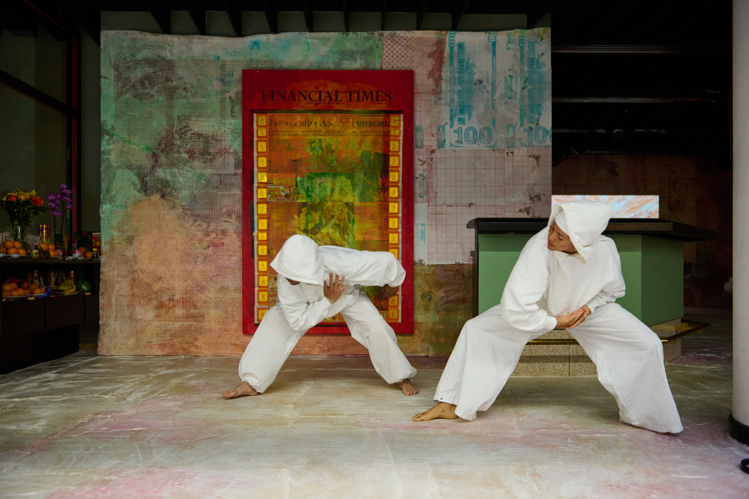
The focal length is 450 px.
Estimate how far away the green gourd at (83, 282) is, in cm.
451.6
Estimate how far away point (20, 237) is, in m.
3.904
